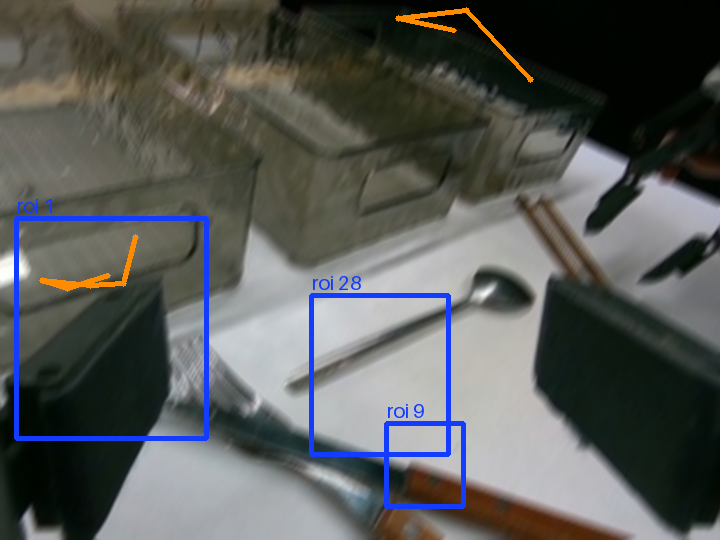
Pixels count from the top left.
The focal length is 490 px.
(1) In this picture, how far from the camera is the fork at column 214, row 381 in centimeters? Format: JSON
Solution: {"answer_cm": 21.4}
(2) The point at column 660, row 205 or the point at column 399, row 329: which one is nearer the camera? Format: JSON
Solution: {"answer": "point at column 399, row 329"}
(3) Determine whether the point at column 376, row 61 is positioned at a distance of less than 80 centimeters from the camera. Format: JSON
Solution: {"answer": true}
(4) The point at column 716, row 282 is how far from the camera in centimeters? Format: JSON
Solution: {"answer_cm": 40.1}
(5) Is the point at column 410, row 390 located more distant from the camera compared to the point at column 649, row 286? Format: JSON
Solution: {"answer": false}
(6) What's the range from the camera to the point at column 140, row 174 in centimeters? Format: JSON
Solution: {"answer_cm": 32.2}
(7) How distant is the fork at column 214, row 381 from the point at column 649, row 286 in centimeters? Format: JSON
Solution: {"answer_cm": 31.7}
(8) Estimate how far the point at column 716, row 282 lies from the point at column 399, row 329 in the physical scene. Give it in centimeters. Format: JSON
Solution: {"answer_cm": 28.6}
